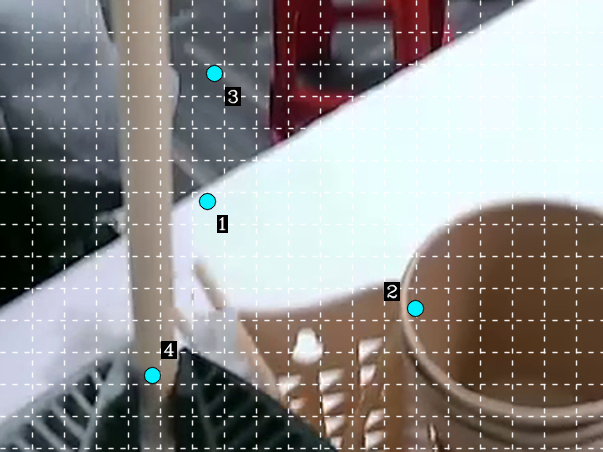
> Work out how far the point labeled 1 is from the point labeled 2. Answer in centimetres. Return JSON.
{"result_cm": 32.6}
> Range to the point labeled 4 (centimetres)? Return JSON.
{"result_cm": 12.5}
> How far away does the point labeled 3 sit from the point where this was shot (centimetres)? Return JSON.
{"result_cm": 184.5}
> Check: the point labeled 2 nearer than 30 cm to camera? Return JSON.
{"result": true}
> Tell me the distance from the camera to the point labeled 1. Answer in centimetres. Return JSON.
{"result_cm": 56.3}
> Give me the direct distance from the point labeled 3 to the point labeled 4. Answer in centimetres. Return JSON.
{"result_cm": 176.9}
